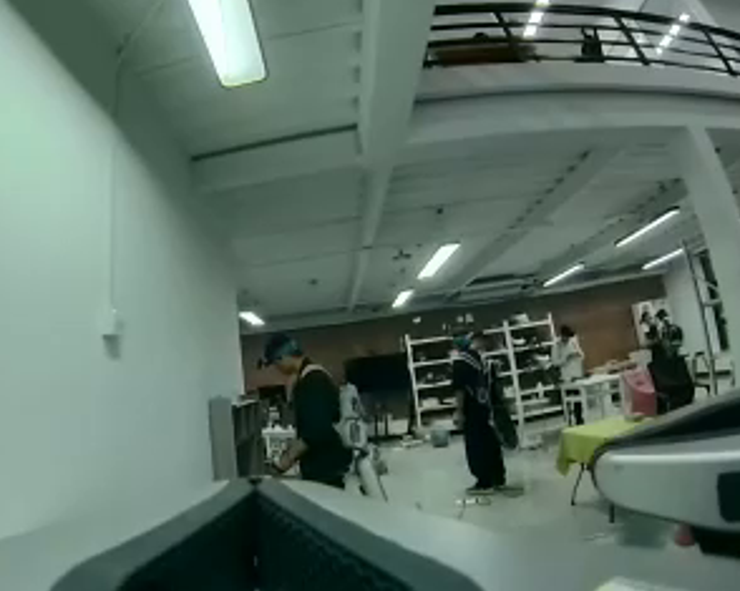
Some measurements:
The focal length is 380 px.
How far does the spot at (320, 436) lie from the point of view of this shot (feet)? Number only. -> 7.0
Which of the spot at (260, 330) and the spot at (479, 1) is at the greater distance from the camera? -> spot at (260, 330)
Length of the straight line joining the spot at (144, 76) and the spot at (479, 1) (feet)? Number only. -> 8.5
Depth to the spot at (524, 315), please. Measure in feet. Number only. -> 18.5
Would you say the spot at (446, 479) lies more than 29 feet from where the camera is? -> no
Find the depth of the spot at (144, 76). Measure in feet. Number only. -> 4.8
